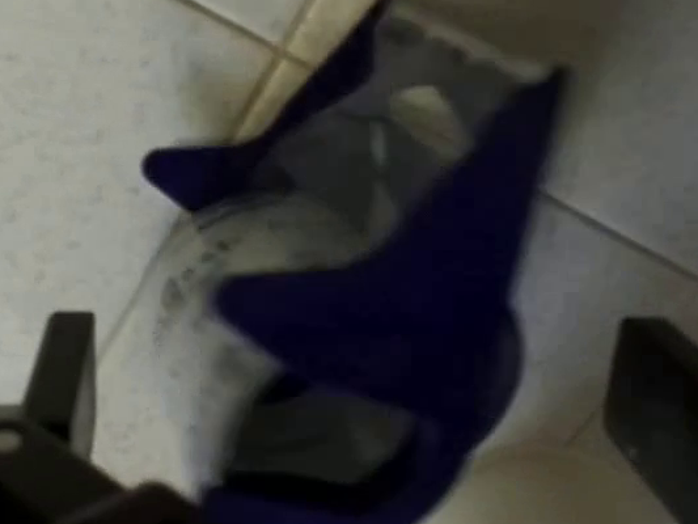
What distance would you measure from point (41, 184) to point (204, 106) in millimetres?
37

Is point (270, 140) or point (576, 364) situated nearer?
point (270, 140)

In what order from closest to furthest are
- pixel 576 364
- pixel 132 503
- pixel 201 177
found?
pixel 132 503 < pixel 201 177 < pixel 576 364

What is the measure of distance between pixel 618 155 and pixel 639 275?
0.031m

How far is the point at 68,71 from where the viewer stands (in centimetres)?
18.0

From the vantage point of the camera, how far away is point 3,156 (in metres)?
0.185

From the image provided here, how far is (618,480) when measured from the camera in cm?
24.6

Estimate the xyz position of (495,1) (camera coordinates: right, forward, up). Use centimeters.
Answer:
(2.7, 19.2, 5.0)

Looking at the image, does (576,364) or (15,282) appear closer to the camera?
(15,282)

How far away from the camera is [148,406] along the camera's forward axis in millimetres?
219

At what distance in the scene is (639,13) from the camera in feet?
0.656

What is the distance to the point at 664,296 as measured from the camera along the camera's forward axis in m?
0.234

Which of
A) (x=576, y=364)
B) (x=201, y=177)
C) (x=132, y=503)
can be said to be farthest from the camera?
(x=576, y=364)

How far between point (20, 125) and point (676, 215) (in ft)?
0.461

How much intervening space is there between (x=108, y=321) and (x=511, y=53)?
0.100 m

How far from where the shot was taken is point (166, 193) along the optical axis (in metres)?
0.193

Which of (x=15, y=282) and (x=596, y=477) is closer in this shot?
(x=15, y=282)

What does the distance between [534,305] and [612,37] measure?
0.061 meters

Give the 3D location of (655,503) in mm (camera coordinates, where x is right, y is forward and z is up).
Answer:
(70, 244, -57)

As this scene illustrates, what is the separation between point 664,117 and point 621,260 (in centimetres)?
3.3

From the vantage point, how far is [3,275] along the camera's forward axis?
7.74 inches

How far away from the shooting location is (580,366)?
0.238 m

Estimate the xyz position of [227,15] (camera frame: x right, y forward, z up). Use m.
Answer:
(-0.023, 0.182, 0.047)
